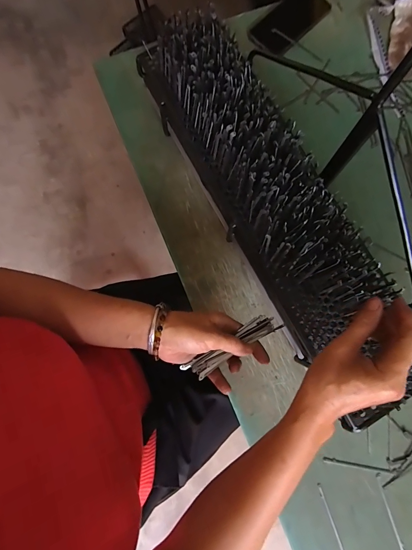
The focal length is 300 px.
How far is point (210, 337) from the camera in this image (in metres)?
0.328

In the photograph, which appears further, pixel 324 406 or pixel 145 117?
pixel 145 117

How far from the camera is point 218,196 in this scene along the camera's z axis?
1.425 feet

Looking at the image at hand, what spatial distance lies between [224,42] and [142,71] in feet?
0.475

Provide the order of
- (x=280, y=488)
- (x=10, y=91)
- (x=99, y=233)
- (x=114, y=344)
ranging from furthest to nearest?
(x=10, y=91) > (x=99, y=233) > (x=114, y=344) > (x=280, y=488)

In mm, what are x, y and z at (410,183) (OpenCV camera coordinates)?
(362, -161, 513)

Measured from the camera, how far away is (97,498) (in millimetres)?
246

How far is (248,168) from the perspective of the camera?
37.5 cm

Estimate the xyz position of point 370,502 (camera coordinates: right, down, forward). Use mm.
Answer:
(237, 327, 421)

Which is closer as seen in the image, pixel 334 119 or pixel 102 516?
pixel 102 516

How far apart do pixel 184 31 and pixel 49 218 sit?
0.945 meters

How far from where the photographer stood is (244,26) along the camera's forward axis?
0.566 meters

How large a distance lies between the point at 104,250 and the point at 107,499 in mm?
975

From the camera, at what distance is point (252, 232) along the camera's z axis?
41.3 cm

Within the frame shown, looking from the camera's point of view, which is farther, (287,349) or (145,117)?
(145,117)

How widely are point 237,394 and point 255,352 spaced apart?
0.116 metres

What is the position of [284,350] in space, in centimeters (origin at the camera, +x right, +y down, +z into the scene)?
(12.4, 11.8, 46.2)

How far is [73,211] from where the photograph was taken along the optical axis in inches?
44.98

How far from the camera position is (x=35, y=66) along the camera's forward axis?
3.915ft

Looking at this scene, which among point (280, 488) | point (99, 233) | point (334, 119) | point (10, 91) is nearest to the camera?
point (280, 488)

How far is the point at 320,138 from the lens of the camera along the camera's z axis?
562mm

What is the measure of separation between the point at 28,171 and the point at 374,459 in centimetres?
137.2

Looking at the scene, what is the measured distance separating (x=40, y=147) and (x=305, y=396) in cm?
130.8
